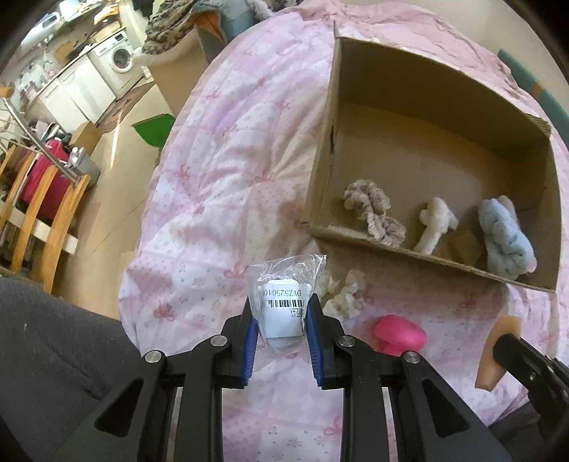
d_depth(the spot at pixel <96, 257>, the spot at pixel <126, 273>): 62.1 cm
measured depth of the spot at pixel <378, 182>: 21.2 cm
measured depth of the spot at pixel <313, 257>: 12.2 cm
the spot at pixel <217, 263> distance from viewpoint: 20.9 cm
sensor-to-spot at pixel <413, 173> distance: 20.4 cm
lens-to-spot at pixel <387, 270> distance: 19.2 cm
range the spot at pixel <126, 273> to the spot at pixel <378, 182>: 30.0 cm
